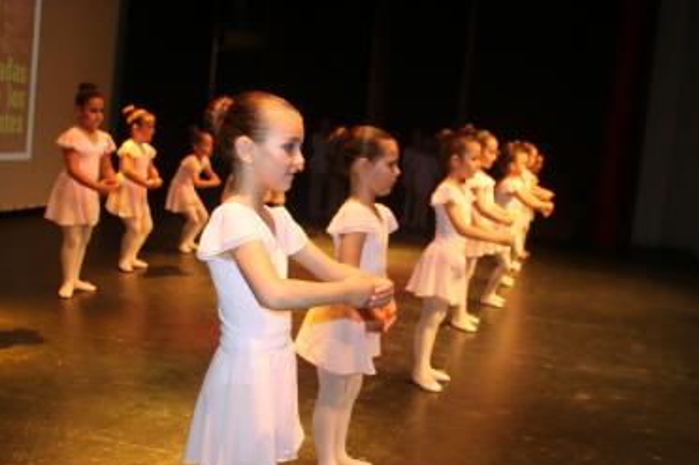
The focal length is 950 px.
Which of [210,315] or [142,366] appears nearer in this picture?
[142,366]

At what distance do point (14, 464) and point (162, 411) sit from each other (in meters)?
0.80

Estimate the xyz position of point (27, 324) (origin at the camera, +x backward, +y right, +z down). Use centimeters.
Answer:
(-536, -179, 52)

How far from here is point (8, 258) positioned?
744 centimetres

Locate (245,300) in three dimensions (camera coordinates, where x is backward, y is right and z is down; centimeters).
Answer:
(-217, -24, 15)

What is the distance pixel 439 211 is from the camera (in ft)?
16.6

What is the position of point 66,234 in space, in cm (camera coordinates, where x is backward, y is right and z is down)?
(-624, -182, 2)

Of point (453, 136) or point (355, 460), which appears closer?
point (355, 460)

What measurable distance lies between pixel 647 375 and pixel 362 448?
234 cm

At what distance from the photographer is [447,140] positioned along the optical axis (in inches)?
188

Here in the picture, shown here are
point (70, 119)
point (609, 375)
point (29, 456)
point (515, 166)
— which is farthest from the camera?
point (70, 119)

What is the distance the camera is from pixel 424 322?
190 inches

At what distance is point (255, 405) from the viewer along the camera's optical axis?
7.08 feet

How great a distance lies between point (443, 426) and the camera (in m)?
4.15

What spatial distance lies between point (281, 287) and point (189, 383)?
261 centimetres

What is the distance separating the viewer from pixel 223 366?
219cm

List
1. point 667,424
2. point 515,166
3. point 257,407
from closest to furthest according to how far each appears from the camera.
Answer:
1. point 257,407
2. point 667,424
3. point 515,166

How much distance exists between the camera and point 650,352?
6.03 m

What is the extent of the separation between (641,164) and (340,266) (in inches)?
472

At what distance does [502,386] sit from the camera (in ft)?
16.1

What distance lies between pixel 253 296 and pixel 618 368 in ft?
12.7

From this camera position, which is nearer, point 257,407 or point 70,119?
point 257,407

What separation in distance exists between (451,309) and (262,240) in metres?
4.67
